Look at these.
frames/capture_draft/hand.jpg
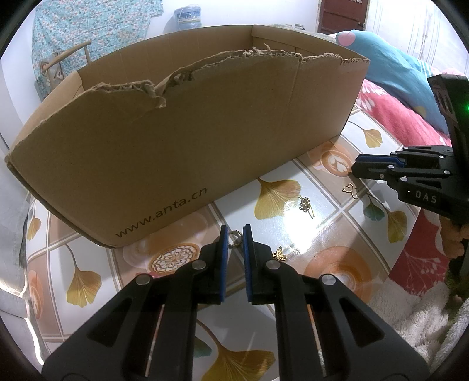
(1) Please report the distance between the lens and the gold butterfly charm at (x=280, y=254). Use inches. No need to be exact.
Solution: roughly 5 inches
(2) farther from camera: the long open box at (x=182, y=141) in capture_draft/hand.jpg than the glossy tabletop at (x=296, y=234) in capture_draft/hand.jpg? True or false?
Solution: false
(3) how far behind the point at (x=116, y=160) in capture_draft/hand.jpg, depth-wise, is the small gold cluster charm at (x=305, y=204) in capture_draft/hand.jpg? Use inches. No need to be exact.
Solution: roughly 3 inches
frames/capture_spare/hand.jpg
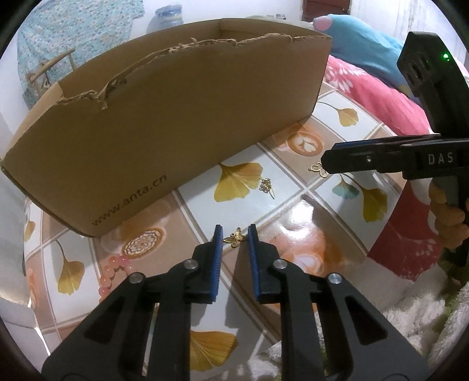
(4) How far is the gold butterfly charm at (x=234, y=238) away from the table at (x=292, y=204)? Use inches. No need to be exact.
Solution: roughly 2 inches
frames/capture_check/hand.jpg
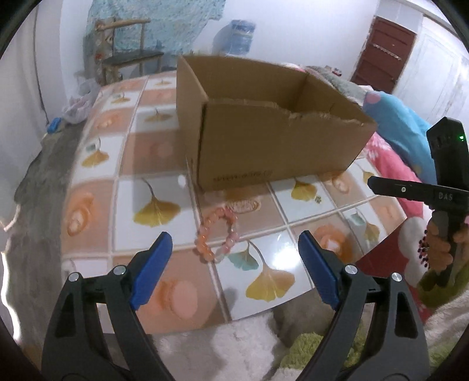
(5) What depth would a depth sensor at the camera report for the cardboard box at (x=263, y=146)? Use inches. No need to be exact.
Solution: roughly 7 inches
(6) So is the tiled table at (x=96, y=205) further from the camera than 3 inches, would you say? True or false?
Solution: true
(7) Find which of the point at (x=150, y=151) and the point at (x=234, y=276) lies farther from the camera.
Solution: the point at (x=150, y=151)
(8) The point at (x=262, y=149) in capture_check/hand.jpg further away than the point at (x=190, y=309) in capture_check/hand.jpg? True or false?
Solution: true
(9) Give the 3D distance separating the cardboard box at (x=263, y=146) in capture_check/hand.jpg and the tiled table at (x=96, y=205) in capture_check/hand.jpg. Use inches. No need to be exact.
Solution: roughly 8 inches
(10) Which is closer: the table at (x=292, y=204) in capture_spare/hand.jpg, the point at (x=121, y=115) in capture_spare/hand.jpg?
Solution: the point at (x=121, y=115) in capture_spare/hand.jpg
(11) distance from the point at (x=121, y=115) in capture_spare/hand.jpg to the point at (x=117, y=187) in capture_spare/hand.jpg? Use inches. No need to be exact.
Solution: roughly 2 inches
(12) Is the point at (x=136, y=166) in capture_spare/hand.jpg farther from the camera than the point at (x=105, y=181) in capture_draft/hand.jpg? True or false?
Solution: true
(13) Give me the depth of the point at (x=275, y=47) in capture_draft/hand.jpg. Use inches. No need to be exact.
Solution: roughly 9 inches
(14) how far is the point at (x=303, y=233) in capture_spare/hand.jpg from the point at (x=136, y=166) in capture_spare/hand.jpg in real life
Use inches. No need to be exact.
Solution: roughly 5 inches
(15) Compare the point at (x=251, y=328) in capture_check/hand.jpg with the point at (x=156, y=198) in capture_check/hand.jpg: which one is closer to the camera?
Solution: the point at (x=251, y=328) in capture_check/hand.jpg
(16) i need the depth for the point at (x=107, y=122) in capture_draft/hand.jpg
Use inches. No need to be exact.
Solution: roughly 2 inches
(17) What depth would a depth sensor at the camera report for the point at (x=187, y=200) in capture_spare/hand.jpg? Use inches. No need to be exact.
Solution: roughly 6 inches
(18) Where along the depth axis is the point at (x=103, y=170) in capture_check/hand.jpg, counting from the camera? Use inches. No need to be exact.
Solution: roughly 8 inches
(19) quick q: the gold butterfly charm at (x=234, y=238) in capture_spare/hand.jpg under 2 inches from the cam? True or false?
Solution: false
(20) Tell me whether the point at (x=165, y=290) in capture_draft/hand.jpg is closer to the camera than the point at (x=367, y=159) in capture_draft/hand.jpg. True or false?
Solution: true
